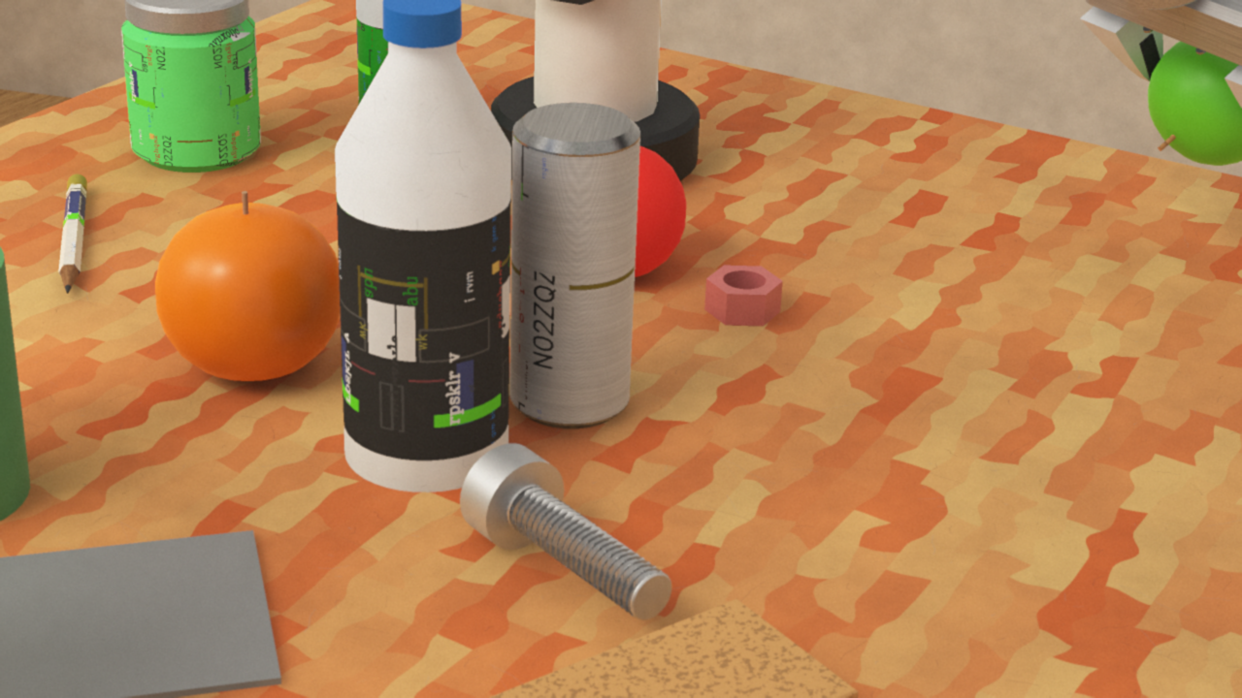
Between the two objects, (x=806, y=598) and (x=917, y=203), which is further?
(x=917, y=203)

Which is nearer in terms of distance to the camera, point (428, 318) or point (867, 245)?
point (428, 318)

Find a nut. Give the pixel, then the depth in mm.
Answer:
(743, 296), 982 mm

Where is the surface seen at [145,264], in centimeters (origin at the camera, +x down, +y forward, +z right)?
(-4.2, 102.8, -23.8)

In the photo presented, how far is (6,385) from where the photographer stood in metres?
0.80

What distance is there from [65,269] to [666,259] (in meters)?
0.29

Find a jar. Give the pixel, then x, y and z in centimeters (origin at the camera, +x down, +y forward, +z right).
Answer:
(191, 82), at (-14.3, 110.3, -23.0)

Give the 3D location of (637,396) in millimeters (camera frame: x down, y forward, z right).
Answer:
(22, 924, 7)

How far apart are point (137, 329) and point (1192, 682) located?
0.50 metres

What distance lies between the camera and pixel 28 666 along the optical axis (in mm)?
727

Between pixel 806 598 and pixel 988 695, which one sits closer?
pixel 988 695

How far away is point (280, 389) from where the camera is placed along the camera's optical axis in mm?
919

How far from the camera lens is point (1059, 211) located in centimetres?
112.6

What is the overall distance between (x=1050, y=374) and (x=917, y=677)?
254mm

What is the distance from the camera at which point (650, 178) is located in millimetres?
998

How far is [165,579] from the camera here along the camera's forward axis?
77.8cm

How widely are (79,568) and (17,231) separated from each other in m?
0.33

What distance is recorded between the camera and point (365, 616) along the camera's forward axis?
766 mm

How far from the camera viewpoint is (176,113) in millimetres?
1111
